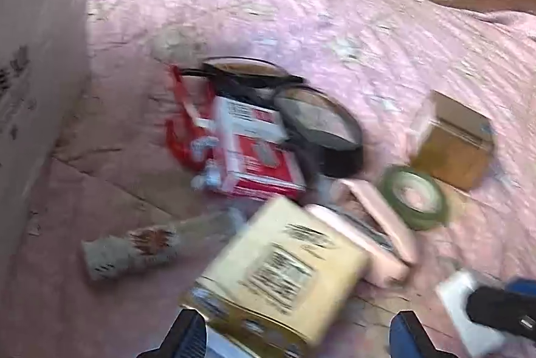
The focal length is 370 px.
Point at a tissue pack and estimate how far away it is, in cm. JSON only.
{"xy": [282, 287], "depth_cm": 14.9}
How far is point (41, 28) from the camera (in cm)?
14.1
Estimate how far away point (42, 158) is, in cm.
17.9
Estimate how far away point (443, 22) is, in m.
0.545
